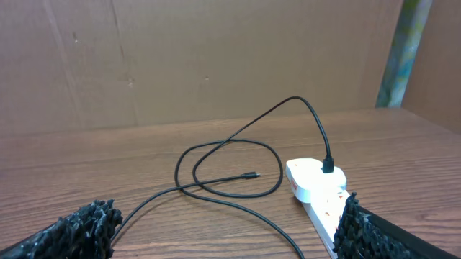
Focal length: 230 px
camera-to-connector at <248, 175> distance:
39.9cm
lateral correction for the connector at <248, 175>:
right
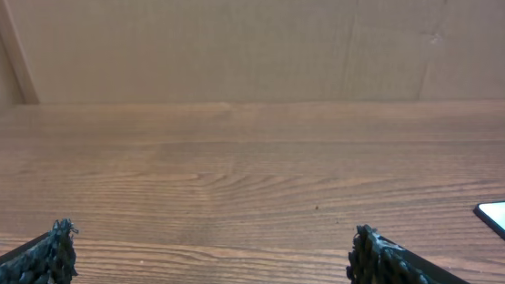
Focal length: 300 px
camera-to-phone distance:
31.0cm
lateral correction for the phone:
right
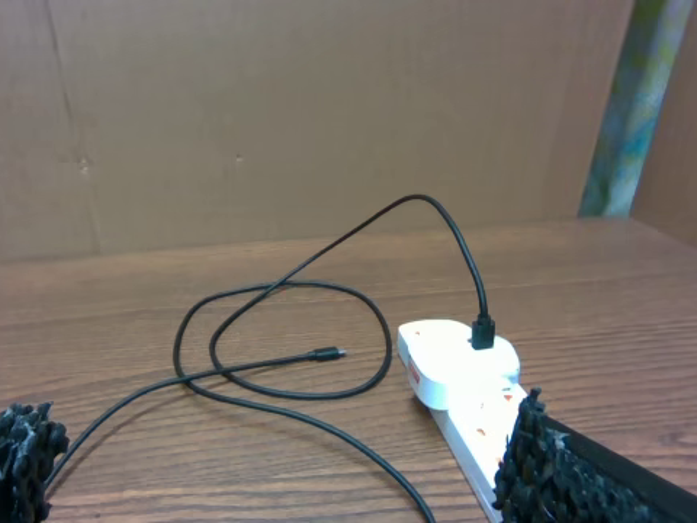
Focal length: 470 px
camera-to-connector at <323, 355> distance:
39.9cm
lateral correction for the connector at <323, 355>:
right
